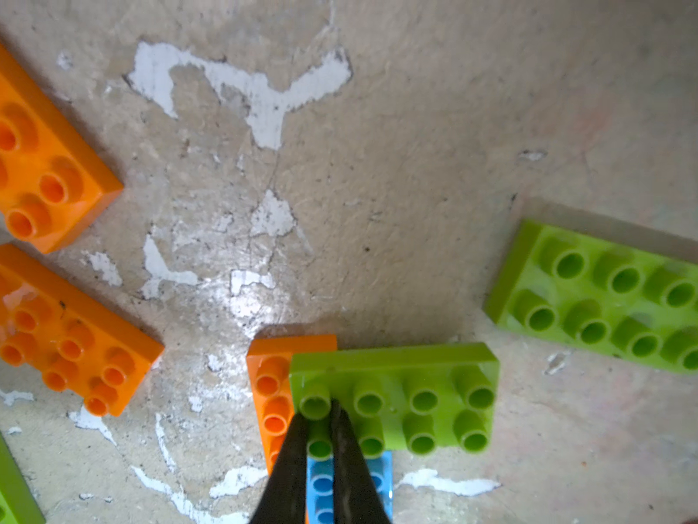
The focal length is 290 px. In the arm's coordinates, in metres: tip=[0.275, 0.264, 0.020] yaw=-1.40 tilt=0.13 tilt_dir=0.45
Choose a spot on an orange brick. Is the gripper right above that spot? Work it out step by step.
Orange brick: pixel (269, 391)
Going straight down, the gripper lands at: (318, 429)
Offset right in the picture ≈ -0.017 m
Offset up in the picture ≈ 0.007 m
Picture right, in the arm's axes = (cos(yaw), sin(yaw)) = (cos(-1.40), sin(-1.40)) = (0.170, -0.985)
Picture up, in the arm's axes = (-sin(yaw), cos(yaw)) = (0.985, 0.170)
Move = offset right * picture right + offset up * picture up = -0.017 * (0.170, -0.985) + 0.007 * (0.985, 0.170) = (0.004, 0.018) m
Goal = tip + move = (0.275, 0.264) + (0.004, 0.018) = (0.279, 0.282) m
Distance to move = sqrt(0.004^2 + 0.018^2) = 0.018 m
Lined up (within 0.02 m)? 0.018 < 0.02, so yes
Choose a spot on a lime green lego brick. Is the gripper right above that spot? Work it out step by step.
Lime green lego brick: pixel (398, 399)
Going straight down, the gripper lands at: (318, 429)
Offset right in the picture ≈ 0.024 m
Offset up in the picture ≈ 0.011 m
Picture right, in the arm's axes = (cos(yaw), sin(yaw)) = (cos(-1.40), sin(-1.40)) = (0.170, -0.985)
Picture up, in the arm's axes = (-sin(yaw), cos(yaw)) = (0.985, 0.170)
Move = offset right * picture right + offset up * picture up = 0.024 * (0.170, -0.985) + 0.011 * (0.985, 0.170) = (0.015, -0.022) m
Goal = tip + move = (0.275, 0.264) + (0.015, -0.022) = (0.290, 0.242) m
Distance to move = sqrt(0.015^2 + (-0.022)^2) = 0.027 m
Lined up (within 0.02 m)? 0.027 >= 0.02, so no
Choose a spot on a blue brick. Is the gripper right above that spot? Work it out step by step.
Blue brick: pixel (321, 485)
Going straight down, the gripper lands at: (318, 429)
Offset right in the picture ≈ 0.001 m
Offset up in the picture ≈ -0.024 m
Picture right, in the arm's axes = (cos(yaw), sin(yaw)) = (cos(-1.40), sin(-1.40)) = (0.170, -0.985)
Picture up, in the arm's axes = (-sin(yaw), cos(yaw)) = (0.985, 0.170)
Move = offset right * picture right + offset up * picture up = 0.001 * (0.170, -0.985) + (-0.024) * (0.985, 0.170) = (-0.023, -0.005) m
Goal = tip + move = (0.275, 0.264) + (-0.023, -0.005) = (0.252, 0.259) m
Distance to move = sqrt((-0.023)^2 + (-0.005)^2) = 0.024 m
Lined up (within 0.02 m)? 0.024 >= 0.02, so no
